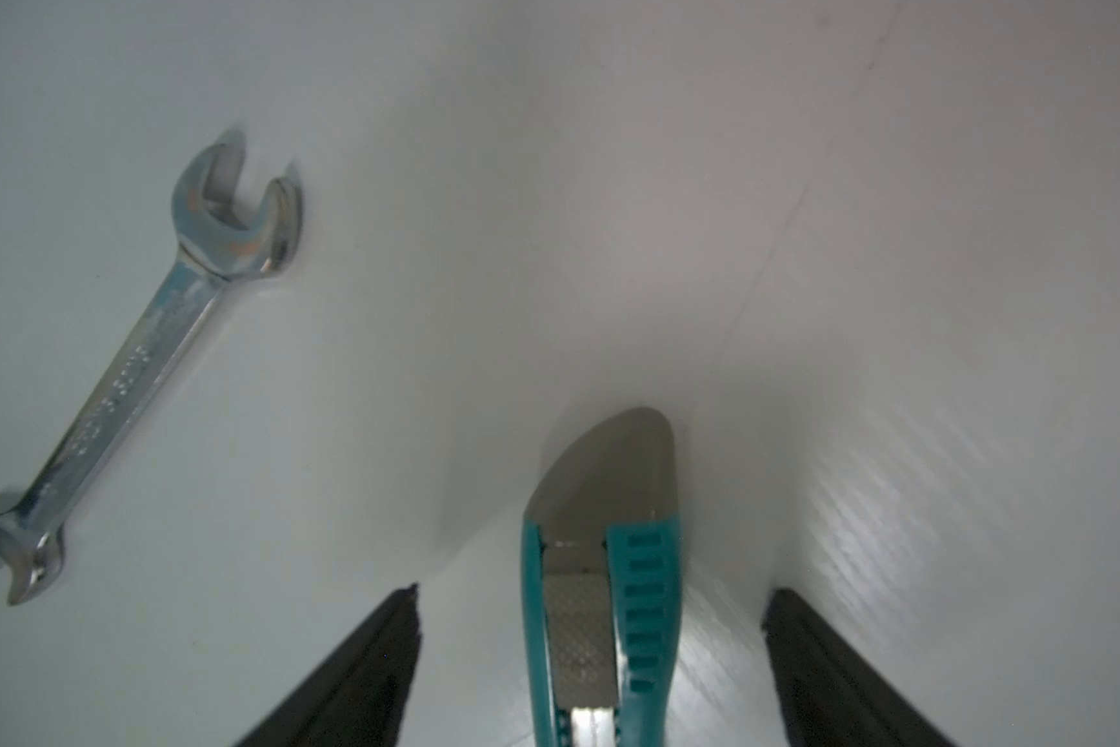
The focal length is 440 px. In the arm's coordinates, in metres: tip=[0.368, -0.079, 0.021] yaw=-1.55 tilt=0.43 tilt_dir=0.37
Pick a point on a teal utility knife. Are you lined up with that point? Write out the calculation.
Teal utility knife: pixel (645, 587)
Going straight down, the gripper lands at: (593, 612)
Gap right in the picture ≈ 0.011 m
Gap up in the picture ≈ 0.009 m
Picture right, in the arm's axes = (cos(yaw), sin(yaw)) = (cos(-1.55), sin(-1.55)) = (0.021, -1.000)
Picture up, in the arm's axes = (-sin(yaw), cos(yaw)) = (1.000, 0.021)
Move = gap right × picture right + gap up × picture up = 0.011 × (0.021, -1.000) + 0.009 × (1.000, 0.021) = (0.009, -0.011) m
New position = tip + move = (0.368, -0.079) + (0.009, -0.011) = (0.377, -0.090) m
Distance to move = √(0.009² + (-0.011)²) = 0.014 m
Lined up (within 0.02 m)? 0.014 < 0.02, so yes
